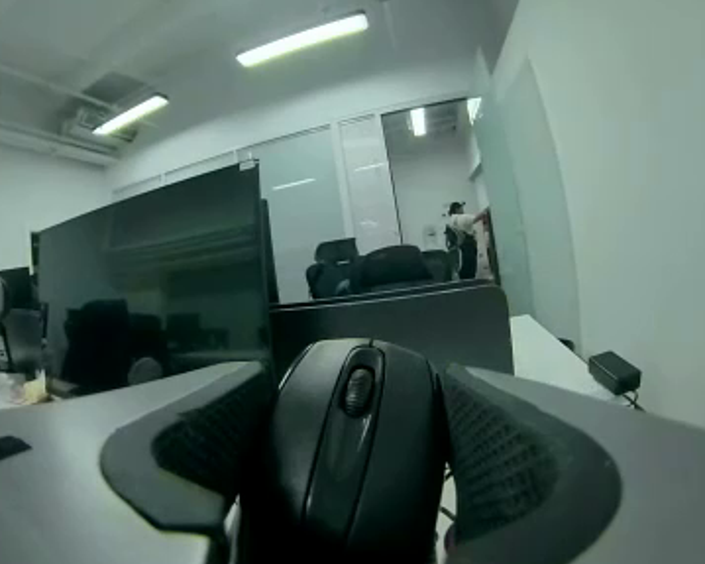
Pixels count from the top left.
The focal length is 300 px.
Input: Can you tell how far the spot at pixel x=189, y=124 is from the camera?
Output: 3.48 metres
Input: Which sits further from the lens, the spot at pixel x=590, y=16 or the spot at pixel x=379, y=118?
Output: The spot at pixel x=379, y=118
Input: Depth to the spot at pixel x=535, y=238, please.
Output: 2.17 metres
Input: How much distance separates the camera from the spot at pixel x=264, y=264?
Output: 0.41 metres
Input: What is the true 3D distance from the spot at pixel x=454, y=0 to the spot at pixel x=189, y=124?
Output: 3.93 metres
